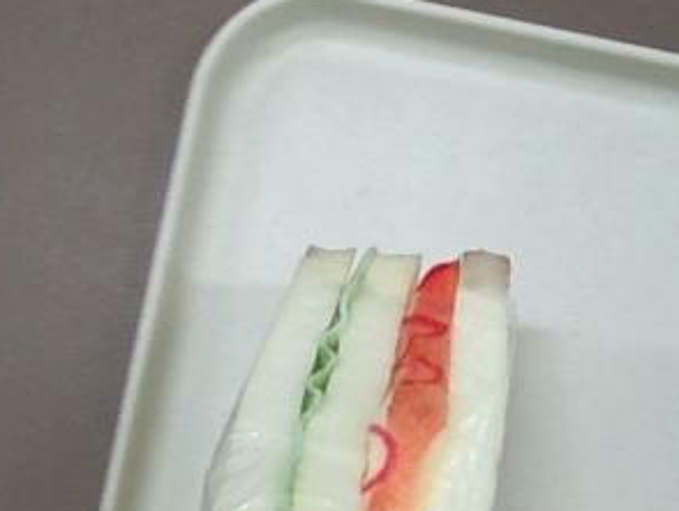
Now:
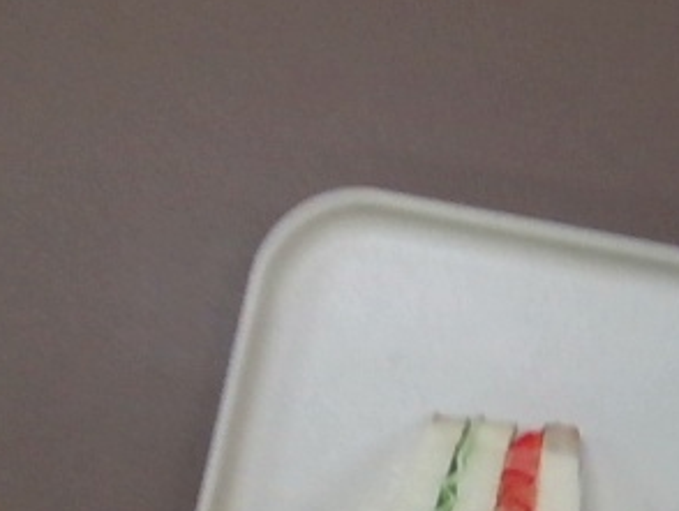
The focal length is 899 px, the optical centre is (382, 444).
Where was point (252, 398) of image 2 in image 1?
[194, 240]
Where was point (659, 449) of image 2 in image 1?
[672, 296]
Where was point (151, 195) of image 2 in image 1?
out of view
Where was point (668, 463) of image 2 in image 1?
out of view
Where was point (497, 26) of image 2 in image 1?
out of view
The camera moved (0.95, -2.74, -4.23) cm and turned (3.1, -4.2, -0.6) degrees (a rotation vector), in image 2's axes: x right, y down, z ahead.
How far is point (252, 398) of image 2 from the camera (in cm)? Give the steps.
Match in image 1: (194, 240)
Lens distortion: small
With the camera's turn undone = (194, 240) rotated by (-3.1, 4.2, 0.6) degrees = (265, 291)
Parallax in y = 291 - 398 = -107 px
Pixels from centre = 291 - 444 = -153 px
Depth = (focal length * move down - pixels from centre * move ahead) / parallax = (899 * (-2.74) - (-153) * (-4.23)) / (-107) = (-2463.26 - 647.19) / (-107) = -3110.45 / (-107) = 29.1 cm
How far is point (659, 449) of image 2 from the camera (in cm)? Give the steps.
Match in image 1: (672, 296)
Lens distortion: small
With the camera's turn undone = (672, 296) rotated by (-3.1, 4.2, 0.6) degrees = (746, 346)
Parallax in y = 346 - 449 = -103 px
Pixels from centre = 346 - 444 = -98 px
Depth = (focal length * move down - pixels from centre * move ahead) / parallax = (899 * (-2.74) - (-98) * (-4.23)) / (-103) = (-2463.26 - 414.54) / (-103) = -2877.8 / (-103) = 27.9 cm
